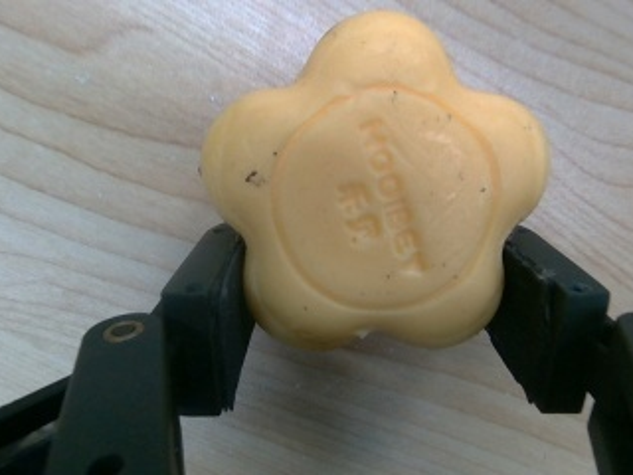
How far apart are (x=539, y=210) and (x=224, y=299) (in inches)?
3.44

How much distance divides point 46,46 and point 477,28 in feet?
0.342

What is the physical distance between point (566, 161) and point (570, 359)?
0.064 metres

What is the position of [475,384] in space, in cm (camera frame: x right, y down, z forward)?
(4.5, 4.2, 12.0)

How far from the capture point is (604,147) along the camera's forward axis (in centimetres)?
11.0

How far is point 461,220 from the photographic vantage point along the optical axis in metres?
0.066

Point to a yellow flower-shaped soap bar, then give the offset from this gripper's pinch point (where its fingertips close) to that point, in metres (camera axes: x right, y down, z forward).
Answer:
(372,187), offset (-0.007, -0.014, -0.047)

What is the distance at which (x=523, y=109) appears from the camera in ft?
0.227

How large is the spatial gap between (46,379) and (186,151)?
72 millimetres

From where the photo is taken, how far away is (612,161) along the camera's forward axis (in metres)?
0.110

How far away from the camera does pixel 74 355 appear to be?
11.7 cm

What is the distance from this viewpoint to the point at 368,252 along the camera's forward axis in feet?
0.223

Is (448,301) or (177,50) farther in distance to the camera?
(177,50)

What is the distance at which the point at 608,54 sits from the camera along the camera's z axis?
0.105 metres

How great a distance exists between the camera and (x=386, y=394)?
0.394 ft

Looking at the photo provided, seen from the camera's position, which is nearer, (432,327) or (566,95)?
(432,327)

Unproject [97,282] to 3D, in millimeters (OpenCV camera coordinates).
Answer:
(-56, 11, 114)
